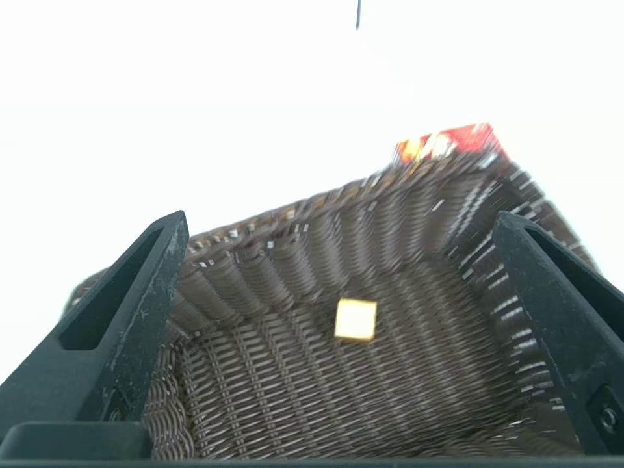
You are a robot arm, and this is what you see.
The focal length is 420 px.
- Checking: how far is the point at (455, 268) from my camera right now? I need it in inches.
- Estimated at 13 inches.
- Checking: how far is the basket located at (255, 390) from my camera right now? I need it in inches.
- Estimated at 12 inches.
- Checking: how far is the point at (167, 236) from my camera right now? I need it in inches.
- Estimated at 4 inches.
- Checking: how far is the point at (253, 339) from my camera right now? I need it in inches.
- Estimated at 13 inches.
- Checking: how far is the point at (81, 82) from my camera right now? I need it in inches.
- Estimated at 14 inches.
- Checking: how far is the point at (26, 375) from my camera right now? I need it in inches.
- Estimated at 3 inches.
